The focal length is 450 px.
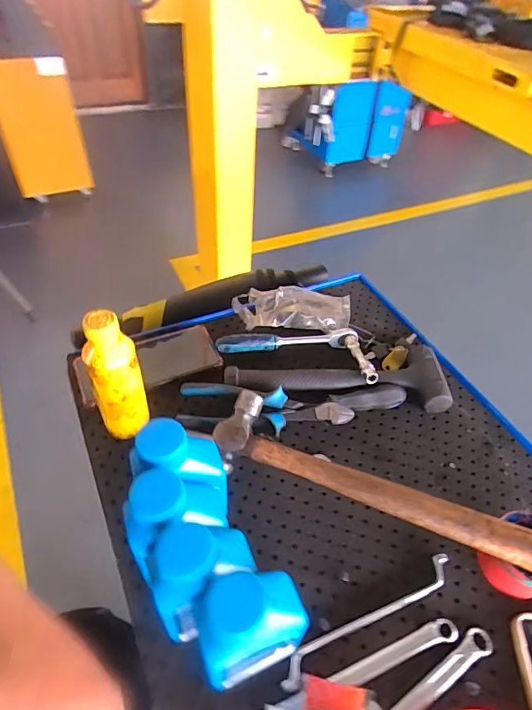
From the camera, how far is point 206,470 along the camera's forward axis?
0.394 m

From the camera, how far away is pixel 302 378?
565mm

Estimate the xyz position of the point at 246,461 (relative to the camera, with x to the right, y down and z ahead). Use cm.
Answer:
(-2.2, 11.7, 49.4)

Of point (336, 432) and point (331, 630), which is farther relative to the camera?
point (336, 432)

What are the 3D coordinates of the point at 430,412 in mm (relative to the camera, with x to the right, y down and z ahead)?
(203, 72, 552)

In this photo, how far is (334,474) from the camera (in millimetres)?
442

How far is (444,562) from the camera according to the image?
1.390 ft

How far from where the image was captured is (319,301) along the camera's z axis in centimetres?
66.5

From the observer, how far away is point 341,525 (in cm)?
46.0

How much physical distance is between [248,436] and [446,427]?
9.68 inches

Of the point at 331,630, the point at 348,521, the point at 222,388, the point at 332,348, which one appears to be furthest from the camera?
the point at 332,348

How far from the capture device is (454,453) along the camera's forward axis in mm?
520

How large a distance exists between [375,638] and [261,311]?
421 millimetres

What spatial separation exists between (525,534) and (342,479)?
162mm

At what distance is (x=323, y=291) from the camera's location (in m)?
0.708

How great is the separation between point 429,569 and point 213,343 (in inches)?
14.25

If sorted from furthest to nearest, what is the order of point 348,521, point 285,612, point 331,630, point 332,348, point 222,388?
point 332,348 > point 222,388 > point 348,521 > point 331,630 > point 285,612

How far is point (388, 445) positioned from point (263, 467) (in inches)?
5.93

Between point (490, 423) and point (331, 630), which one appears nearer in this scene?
point (331, 630)

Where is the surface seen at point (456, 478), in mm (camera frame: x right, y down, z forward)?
(215, 139, 500)

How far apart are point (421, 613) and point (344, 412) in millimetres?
211

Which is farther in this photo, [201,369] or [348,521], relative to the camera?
[201,369]

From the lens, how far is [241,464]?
0.494m
